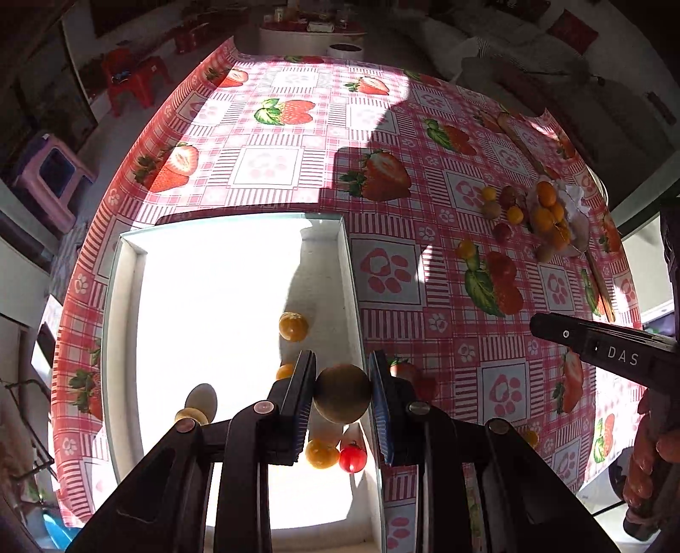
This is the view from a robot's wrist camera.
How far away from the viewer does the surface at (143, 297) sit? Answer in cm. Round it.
The camera sees the surface at (143, 297) at a depth of 19 cm.
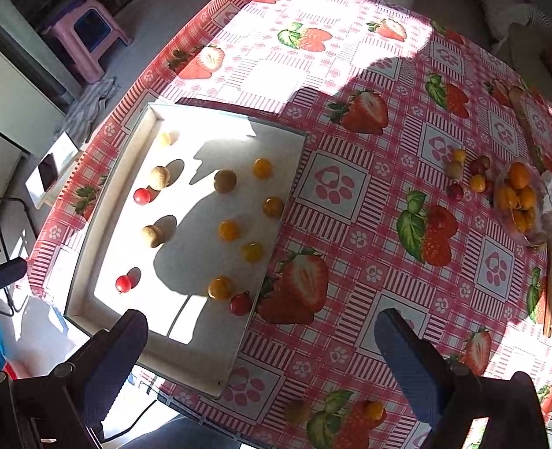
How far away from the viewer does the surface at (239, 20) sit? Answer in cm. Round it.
The camera sees the surface at (239, 20) at a depth of 38 cm.
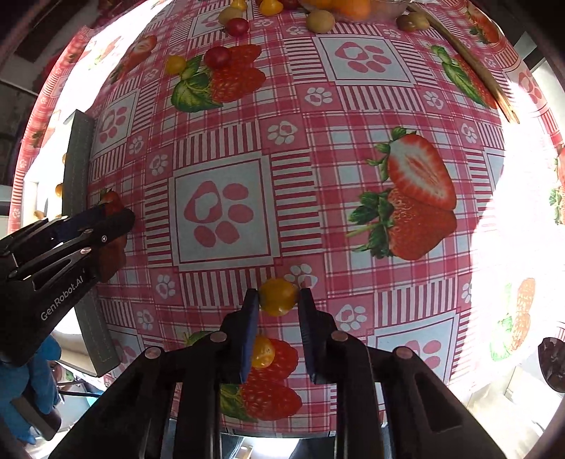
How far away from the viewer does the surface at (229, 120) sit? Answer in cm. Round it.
The camera sees the surface at (229, 120) at a depth of 14 cm.
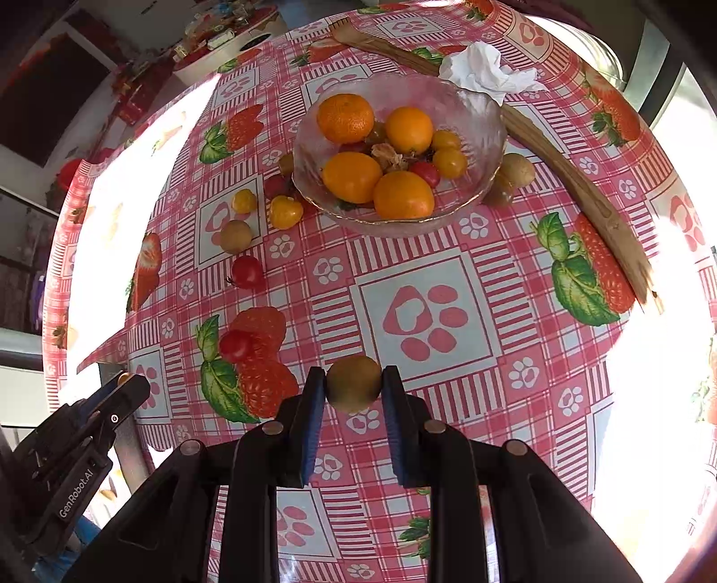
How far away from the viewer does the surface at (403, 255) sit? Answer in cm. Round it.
The camera sees the surface at (403, 255) at a depth of 16 cm.
